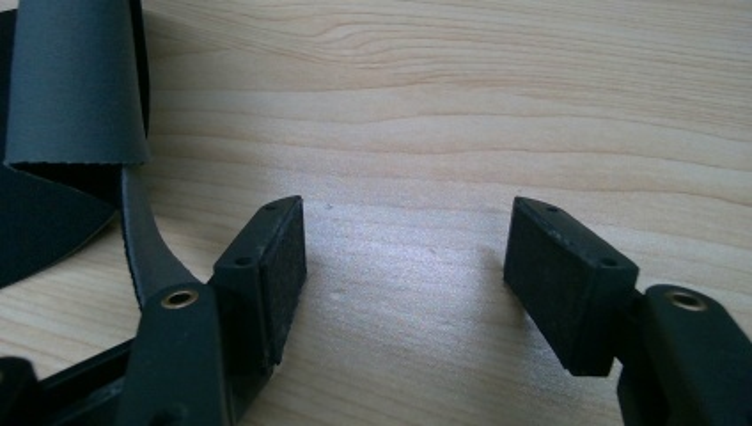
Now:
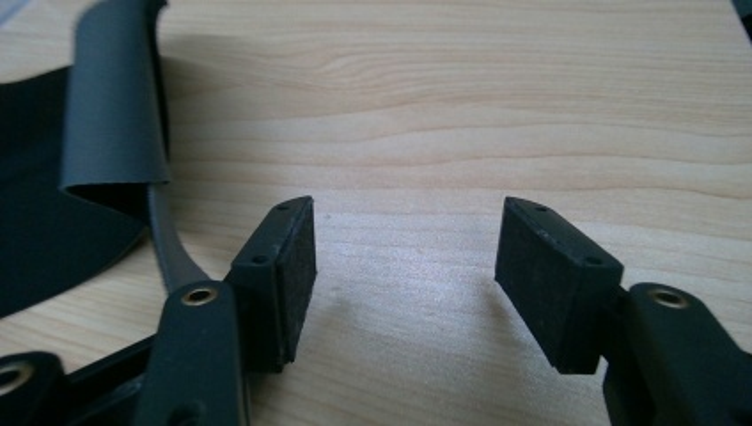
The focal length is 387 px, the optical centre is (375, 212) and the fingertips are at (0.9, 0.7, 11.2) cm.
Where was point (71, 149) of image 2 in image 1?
[20, 116]
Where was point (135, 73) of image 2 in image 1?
[109, 22]
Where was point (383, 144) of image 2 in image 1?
[391, 128]
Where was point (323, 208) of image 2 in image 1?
[324, 197]
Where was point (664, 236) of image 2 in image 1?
[691, 246]
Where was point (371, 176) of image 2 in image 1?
[378, 163]
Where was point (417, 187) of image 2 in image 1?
[429, 178]
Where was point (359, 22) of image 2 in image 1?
out of view
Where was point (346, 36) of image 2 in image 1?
[348, 2]
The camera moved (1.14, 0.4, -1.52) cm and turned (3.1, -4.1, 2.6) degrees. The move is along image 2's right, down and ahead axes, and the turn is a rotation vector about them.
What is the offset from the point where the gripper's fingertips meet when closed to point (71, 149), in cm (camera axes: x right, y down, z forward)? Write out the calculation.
Same point in image 1: (20, 116)
Lens distortion: small
Without the rotation = (20, 116) rotated by (-3.1, 4.1, -2.6) degrees = (68, 157)
Parallax in y = 157 - 149 = 8 px, too small to triangulate
Estimated depth ≈ 10.5 cm
Right of the camera = (x - centre x) × depth / focal length = (71 - 375) × 10.5 / 387 = -8.2 cm
Down from the camera = (y - centre y) × depth / focal length = (149 - 212) × 10.5 / 387 = -1.7 cm
Offset = (right, down, depth) - fingertips = (-8.2, -1.7, 10.5) - (0.9, 0.7, 11.2) = (-9.1, -2.4, -0.7) cm
Is that point where the fingertips would close? no
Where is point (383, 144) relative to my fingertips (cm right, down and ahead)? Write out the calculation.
Same point in image 1: (391, 128)
Lens distortion: small
Without the rotation = (391, 128) rotated by (-3.1, 4.1, -2.6) degrees = (415, 148)
Parallax in x = 415 - 383 = 32 px
Pixels from centre = 415 - 375 = 40 px
Depth = (focal length × move right - pixels from centre × move ahead) / parallax = (387 × 1.14 - 40 × (-1.52)) / 32 = (441.18 - (-60.8)) / 32 = 501.98 / 32 = 15.7 cm
Right of the camera = (x - centre x) × depth / focal length = (383 - 375) × 15.7 / 387 = 0.3 cm
Down from the camera = (y - centre y) × depth / focal length = (144 - 212) × 15.7 / 387 = -2.8 cm
Offset = (right, down, depth) - fingertips = (0.3, -2.8, 15.7) - (0.9, 0.7, 11.2) = (-0.6, -3.5, 4.5) cm
Is that point where the fingertips would close? no
